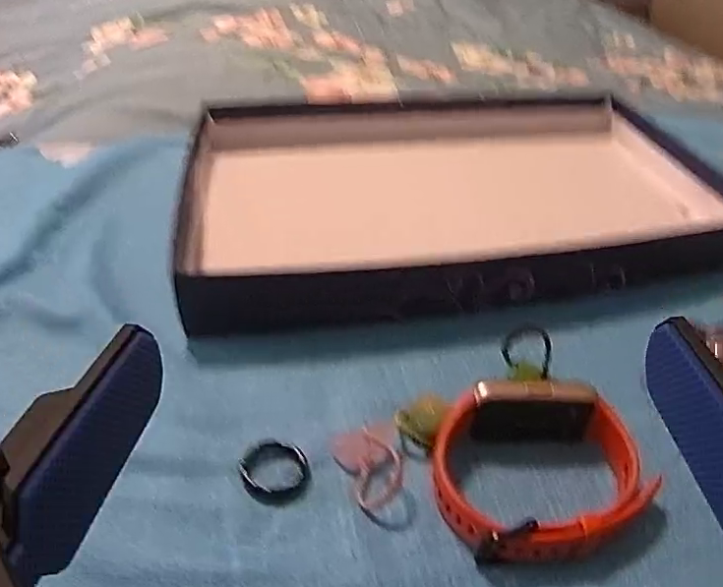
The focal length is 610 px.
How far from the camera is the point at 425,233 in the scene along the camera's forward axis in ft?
1.027

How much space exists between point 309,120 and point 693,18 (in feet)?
7.988

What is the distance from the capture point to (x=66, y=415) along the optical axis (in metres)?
0.084

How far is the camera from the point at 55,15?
987mm

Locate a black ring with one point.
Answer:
[272,471]

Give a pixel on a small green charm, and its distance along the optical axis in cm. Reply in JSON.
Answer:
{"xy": [517, 359], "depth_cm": 24.1}

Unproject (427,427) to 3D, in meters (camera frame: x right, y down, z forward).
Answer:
(0.022, 0.047, 0.205)

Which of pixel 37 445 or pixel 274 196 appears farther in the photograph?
pixel 274 196

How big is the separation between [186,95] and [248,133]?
9.79 inches

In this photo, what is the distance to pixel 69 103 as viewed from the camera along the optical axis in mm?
594

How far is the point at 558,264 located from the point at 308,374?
116 millimetres

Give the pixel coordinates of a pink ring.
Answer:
(374, 478)

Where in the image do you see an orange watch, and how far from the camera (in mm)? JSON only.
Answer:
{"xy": [539, 466], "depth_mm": 198}

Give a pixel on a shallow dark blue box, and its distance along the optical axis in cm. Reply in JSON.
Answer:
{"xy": [475, 298], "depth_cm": 25.8}

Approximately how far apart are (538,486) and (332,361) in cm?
9.3

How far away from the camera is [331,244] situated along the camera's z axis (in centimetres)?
30.4

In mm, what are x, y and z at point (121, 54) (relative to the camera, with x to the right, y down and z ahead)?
(-314, -291, 691)

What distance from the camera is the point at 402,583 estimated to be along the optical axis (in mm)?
165

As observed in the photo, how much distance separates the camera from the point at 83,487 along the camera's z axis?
8.3 centimetres

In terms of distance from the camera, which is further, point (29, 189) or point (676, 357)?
point (29, 189)

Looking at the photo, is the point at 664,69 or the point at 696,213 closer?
the point at 696,213

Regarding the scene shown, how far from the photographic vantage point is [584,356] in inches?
9.48
